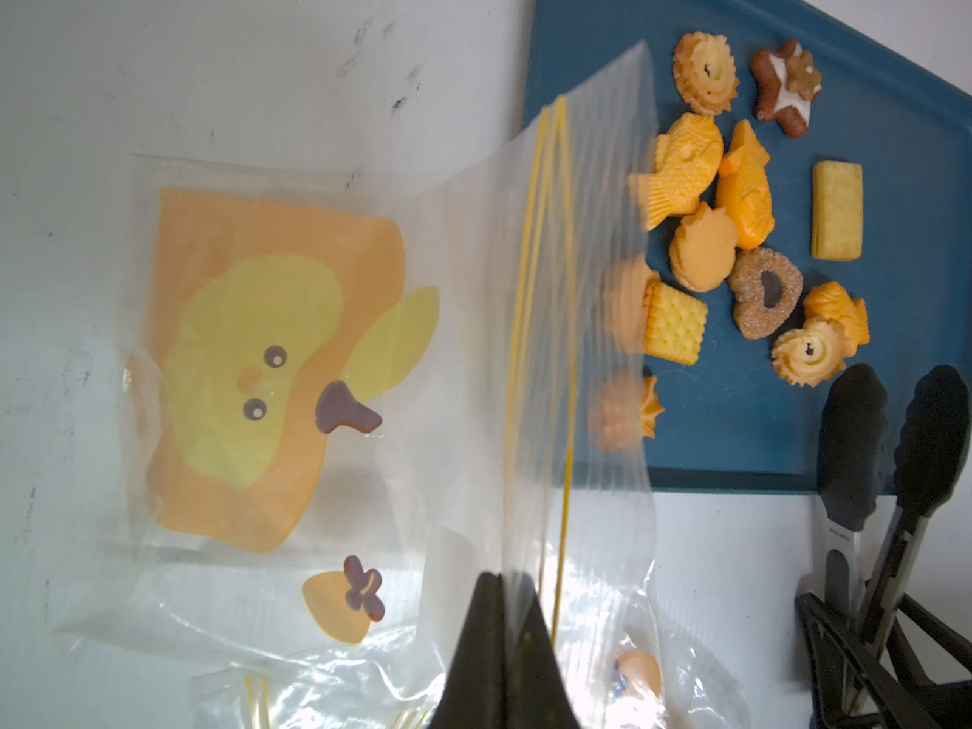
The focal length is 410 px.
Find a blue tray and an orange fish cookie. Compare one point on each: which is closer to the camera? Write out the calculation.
Blue tray: at (898, 123), depth: about 27.6 cm
Orange fish cookie: at (744, 188), depth: about 21.7 cm
Compare the depths: 21.7 < 27.6
Closer to the camera: orange fish cookie
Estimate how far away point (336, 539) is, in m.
0.174
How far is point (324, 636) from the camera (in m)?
0.176
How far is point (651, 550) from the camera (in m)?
0.231
